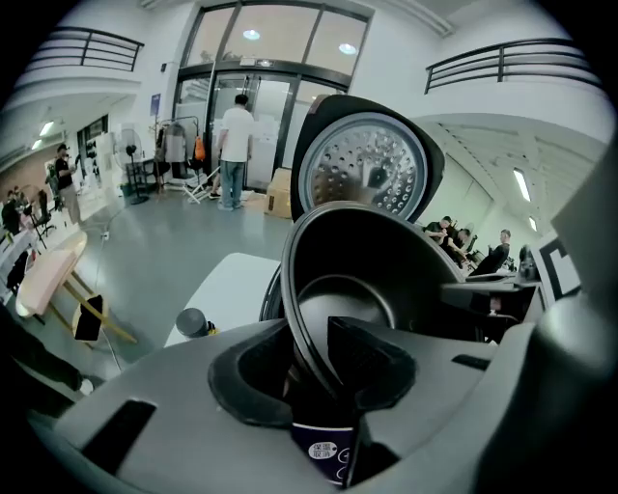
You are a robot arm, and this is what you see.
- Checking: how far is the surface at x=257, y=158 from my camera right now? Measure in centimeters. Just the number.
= 255
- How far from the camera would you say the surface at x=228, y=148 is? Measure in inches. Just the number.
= 65
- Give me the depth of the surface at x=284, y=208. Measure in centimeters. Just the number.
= 231
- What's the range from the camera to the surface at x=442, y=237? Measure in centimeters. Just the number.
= 235
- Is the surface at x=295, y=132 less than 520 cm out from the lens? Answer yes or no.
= yes
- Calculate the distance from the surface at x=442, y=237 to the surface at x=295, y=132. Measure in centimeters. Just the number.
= 354
